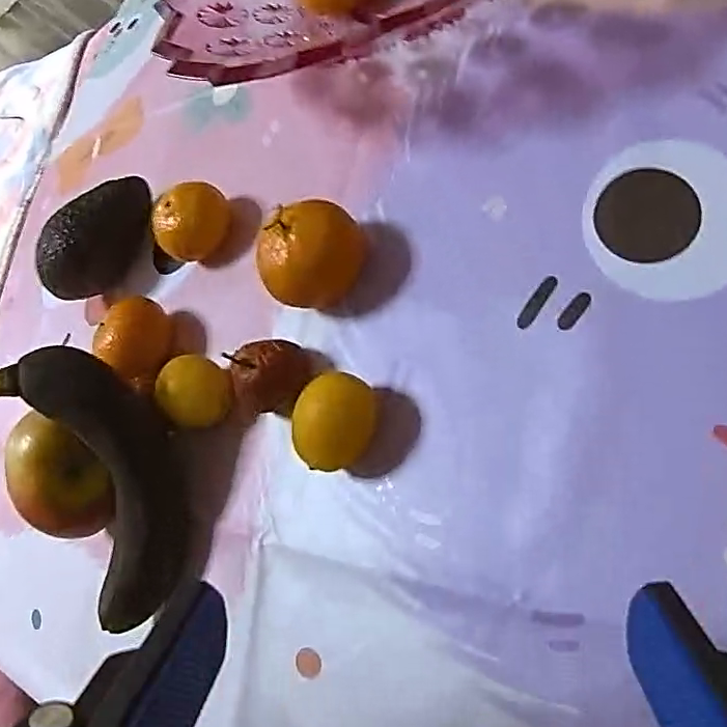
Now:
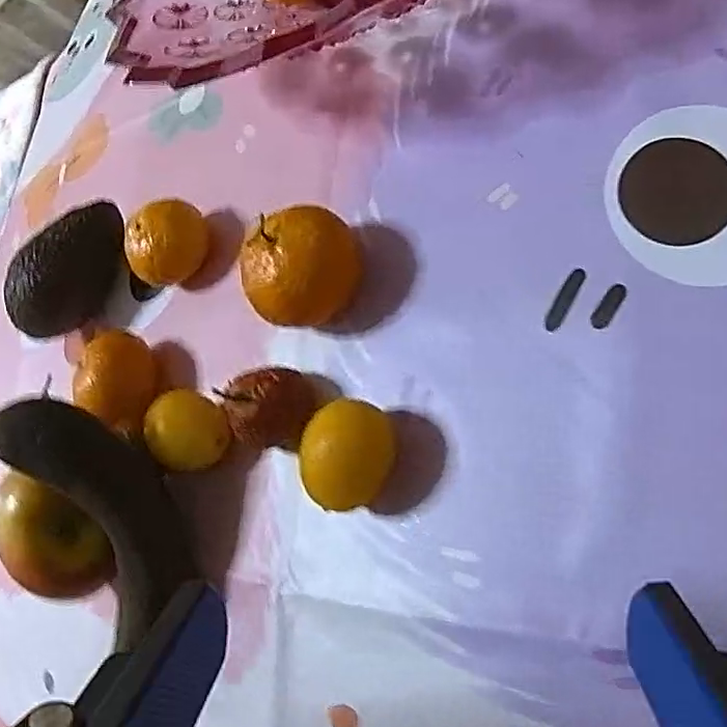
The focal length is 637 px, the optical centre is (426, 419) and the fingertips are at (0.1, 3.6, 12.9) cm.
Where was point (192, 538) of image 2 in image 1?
[189, 491]
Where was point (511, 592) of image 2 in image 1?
[468, 556]
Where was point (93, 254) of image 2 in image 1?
[120, 226]
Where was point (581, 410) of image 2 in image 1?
[542, 399]
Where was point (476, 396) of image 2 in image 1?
[452, 380]
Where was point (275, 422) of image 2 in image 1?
[273, 389]
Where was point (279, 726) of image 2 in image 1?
[250, 669]
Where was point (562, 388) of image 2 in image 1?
[528, 379]
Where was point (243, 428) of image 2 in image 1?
[244, 392]
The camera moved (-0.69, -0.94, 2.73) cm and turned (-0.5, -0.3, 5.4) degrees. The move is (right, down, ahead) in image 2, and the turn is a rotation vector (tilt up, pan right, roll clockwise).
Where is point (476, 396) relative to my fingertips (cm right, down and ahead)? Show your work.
Match in image 1: (452, 380)
Lens distortion: small
Without the rotation = (452, 380) rotated by (0.5, 0.3, -5.4) degrees = (451, 372)
Disparity in x = 451 - 476 = -25 px
Pixels from centre = 451 - 426 = 25 px
Depth = (focal length * move right - pixels from centre * move ahead) / disparity = (637 * (-0.69) - 25 * 2.73) / (-25) = (-439.53 - 68.25) / (-25) = -507.78 / (-25) = 20.3 cm
Right of the camera = (x - centre x) * depth / focal length = (476 - 426) * 20.3 / 637 = 1.6 cm
Down from the camera = (y - centre y) * depth / focal length = (396 - 419) * 20.3 / 637 = -0.7 cm
From the fingertips = (right, down, depth) - fingertips = (1.6, -0.7, 20.3) - (0.1, 3.6, 12.9) = (1.5, -4.3, 7.4) cm
If I closed now, would that point be between the fingertips? no
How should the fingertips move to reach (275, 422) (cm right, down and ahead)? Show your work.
Match in image 1: (273, 389)
Lens distortion: small
Without the rotation = (273, 389) rotated by (0.5, 0.3, -5.4) degrees = (274, 398)
Disparity in y = 398 - 422 = -24 px
Pixels from centre = 398 - 419 = -21 px
Depth = (focal length * move down - pixels from centre * move ahead) / disparity = (637 * (-0.94) - (-21) * 2.73) / (-24) = (-598.78 - (-57.33)) / (-24) = -541.45 / (-24) = 22.6 cm
Right of the camera = (x - centre x) * depth / focal length = (275 - 426) * 22.6 / 637 = -5.4 cm
Down from the camera = (y - centre y) * depth / focal length = (422 - 419) * 22.6 / 637 = 0.1 cm
From the fingertips = (right, down, depth) - fingertips = (-5.4, 0.1, 22.6) - (0.1, 3.6, 12.9) = (-5.5, -3.5, 9.7) cm
If I closed now, would that point be between the fingertips? no
